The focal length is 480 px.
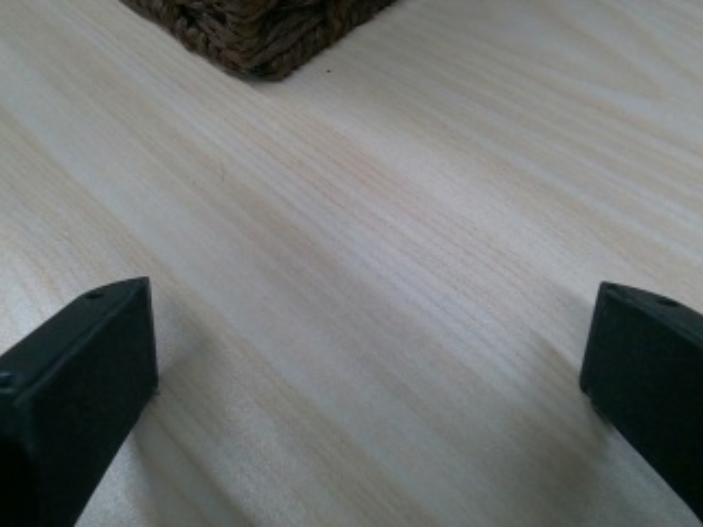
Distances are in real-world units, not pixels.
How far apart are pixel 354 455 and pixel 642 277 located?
0.08m

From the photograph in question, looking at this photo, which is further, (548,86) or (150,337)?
(548,86)

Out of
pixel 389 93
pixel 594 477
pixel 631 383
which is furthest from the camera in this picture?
pixel 389 93

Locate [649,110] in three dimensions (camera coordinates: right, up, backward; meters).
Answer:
(0.084, 0.043, -0.140)

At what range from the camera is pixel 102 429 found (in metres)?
0.07

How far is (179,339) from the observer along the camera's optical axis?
0.10 m

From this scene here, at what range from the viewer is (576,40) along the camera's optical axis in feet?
0.50

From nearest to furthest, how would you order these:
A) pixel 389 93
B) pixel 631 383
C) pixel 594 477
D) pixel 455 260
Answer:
1. pixel 631 383
2. pixel 594 477
3. pixel 455 260
4. pixel 389 93

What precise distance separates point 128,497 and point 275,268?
0.05 meters

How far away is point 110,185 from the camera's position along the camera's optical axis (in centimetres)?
11.8

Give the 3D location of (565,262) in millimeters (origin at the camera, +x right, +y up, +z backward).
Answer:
(50, 0, -115)

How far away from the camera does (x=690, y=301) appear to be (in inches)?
4.38

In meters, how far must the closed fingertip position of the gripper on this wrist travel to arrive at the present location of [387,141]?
0.04

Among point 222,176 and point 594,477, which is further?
point 222,176

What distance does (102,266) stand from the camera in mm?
107

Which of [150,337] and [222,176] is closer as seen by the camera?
[150,337]

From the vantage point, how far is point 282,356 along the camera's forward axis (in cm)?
10.0

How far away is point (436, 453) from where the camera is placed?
0.305ft

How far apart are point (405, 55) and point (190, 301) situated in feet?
0.32

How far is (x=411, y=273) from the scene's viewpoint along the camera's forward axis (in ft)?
0.36

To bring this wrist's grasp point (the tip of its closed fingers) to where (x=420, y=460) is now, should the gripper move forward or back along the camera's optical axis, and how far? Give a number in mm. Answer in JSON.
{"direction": "back", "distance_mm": 20}

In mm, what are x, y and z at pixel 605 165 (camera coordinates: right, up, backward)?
(66, 26, -129)

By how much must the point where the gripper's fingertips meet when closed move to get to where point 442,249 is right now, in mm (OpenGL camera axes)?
(20, 10, -2)

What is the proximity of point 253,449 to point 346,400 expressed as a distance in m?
0.02

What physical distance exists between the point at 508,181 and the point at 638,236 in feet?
0.11

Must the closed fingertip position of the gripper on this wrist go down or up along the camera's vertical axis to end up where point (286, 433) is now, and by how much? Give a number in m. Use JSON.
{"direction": "down", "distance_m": 0.027}

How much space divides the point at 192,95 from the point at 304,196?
0.05 metres
